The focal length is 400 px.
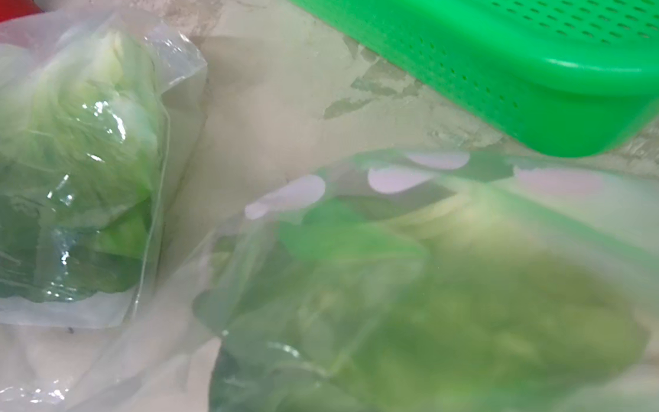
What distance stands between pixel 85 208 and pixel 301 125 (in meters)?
0.147

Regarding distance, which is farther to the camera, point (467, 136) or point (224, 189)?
point (224, 189)

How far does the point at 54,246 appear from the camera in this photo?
0.195 meters

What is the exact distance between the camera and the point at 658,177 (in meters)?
0.208

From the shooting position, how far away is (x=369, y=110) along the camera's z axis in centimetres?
28.0

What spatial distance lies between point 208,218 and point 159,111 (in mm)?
70

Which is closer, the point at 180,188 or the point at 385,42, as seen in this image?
the point at 385,42

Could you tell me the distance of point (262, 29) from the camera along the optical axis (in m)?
0.352

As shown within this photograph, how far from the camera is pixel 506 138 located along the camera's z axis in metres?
0.242

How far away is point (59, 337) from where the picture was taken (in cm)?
25.6

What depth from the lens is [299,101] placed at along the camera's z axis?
301 mm

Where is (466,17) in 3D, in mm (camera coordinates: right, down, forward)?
(52, -66, 163)

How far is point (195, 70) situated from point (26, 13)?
1.009 feet

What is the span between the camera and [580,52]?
0.141 meters

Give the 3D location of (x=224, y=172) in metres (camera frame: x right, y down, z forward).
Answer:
(-0.076, -0.021, 0.289)

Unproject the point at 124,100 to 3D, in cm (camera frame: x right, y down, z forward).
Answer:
(-12.2, -5.7, 24.0)

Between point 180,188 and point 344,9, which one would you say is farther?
point 180,188

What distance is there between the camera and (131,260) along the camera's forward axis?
0.691 ft

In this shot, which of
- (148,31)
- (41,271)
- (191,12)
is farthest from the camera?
(191,12)

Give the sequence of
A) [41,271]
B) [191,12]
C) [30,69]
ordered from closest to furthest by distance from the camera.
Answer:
[41,271], [30,69], [191,12]

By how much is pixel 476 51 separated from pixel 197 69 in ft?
0.616

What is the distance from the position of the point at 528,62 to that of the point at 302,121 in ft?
0.552

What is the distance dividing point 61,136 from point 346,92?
179mm
